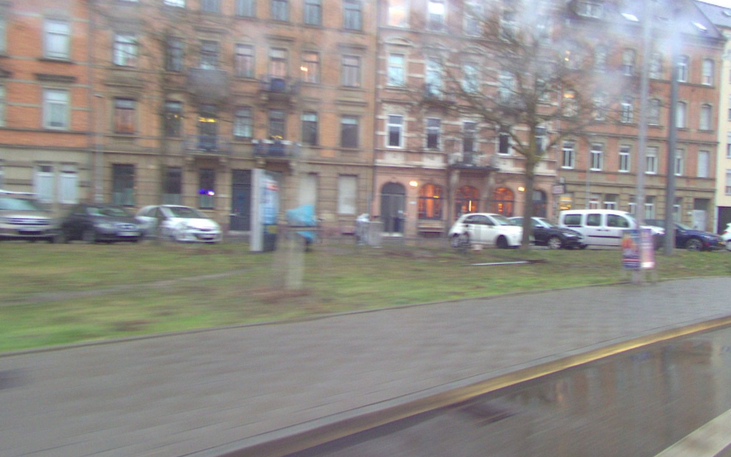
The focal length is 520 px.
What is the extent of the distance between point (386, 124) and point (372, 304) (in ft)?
83.0

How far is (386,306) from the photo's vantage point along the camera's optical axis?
25.7 feet

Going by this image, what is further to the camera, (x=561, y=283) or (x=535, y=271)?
(x=535, y=271)

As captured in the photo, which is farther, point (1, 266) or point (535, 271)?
point (535, 271)

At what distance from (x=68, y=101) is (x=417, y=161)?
20127 millimetres

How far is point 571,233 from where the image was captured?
856 inches

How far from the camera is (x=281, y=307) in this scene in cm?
756

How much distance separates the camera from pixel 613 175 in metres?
36.7

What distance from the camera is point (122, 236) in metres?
16.4

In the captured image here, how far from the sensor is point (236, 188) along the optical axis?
3025 centimetres

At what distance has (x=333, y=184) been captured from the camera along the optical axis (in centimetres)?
3158

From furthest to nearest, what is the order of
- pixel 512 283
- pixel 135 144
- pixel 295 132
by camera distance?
pixel 295 132 > pixel 135 144 > pixel 512 283

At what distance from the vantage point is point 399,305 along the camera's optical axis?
8.02m

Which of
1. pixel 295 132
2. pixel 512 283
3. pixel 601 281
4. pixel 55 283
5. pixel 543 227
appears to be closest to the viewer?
pixel 55 283

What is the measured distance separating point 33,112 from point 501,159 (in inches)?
1086

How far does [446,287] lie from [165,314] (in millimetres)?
5327

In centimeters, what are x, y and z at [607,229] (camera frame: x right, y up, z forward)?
(1055, -2, 2278)

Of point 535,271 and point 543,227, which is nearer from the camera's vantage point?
point 535,271

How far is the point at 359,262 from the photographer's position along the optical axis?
13.7m

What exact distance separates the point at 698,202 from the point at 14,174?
44.7 m

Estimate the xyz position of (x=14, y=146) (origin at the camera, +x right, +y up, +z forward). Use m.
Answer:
(-18.40, 4.15, 26.97)

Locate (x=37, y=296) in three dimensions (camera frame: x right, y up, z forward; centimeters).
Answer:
(-502, -100, 787)

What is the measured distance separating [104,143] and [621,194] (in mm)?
33844
